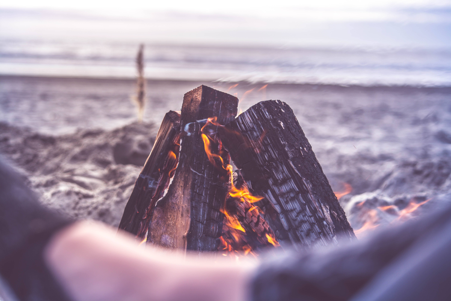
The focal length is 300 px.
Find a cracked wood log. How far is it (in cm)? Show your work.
Location: (195, 180)
Endpoints: (182, 249), (211, 88)
Size in the image = √((211 - 182)² + (249 - 88)²) = 164 px
Physical size ≈ 34.1 cm
Depth = focal length · physical size / size in the image = 300 · 34.1 / 164 = 62.4 cm
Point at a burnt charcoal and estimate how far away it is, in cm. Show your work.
Location: (285, 176)
Endpoints: (246, 111), (327, 243)
Size in the image = √((327 - 246)² + (243 - 111)²) = 155 px
Physical size ≈ 30.6 cm
Depth = focal length · physical size / size in the image = 300 · 30.6 / 155 = 59.2 cm
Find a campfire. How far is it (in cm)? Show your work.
Location: (227, 194)
Endpoints: (140, 172), (339, 196)
Size in the image = √((339 - 140)² + (196 - 172)²) = 200 px
Physical size ≈ 41.5 cm
Depth = focal length · physical size / size in the image = 300 · 41.5 / 200 = 62.2 cm
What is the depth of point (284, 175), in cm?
57.3
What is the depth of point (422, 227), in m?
0.24
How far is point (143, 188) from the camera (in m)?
0.68
